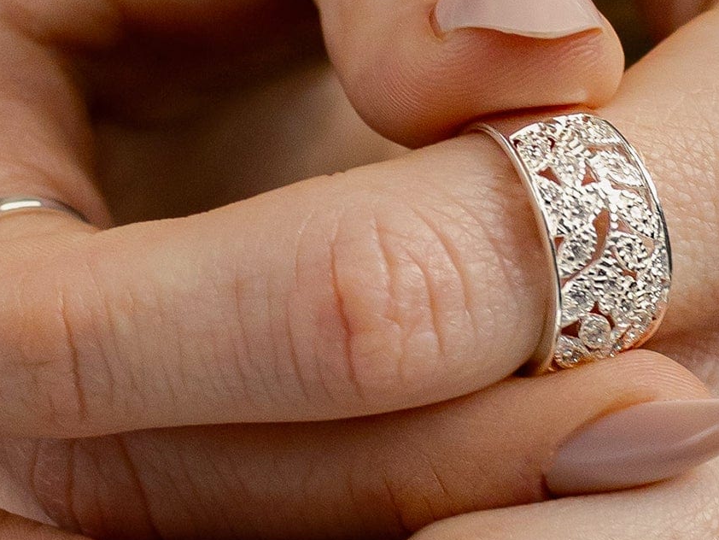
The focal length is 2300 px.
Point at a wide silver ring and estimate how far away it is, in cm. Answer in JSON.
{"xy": [591, 236], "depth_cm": 17.7}
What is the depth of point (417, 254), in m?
0.175
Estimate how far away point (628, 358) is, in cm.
18.5
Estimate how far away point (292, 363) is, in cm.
17.6
